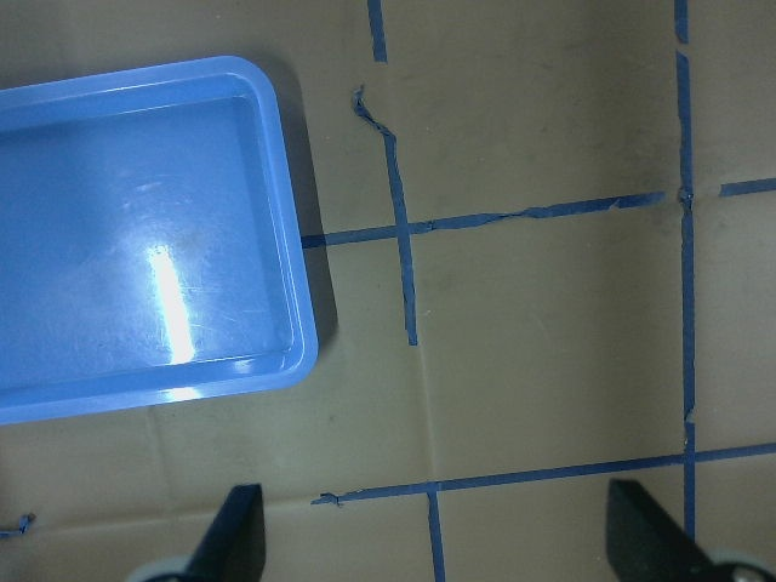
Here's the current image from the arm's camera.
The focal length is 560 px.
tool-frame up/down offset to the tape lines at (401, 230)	3.0 in up
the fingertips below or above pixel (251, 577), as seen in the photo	above
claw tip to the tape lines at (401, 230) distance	12.9 in
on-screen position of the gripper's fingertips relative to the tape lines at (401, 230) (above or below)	below
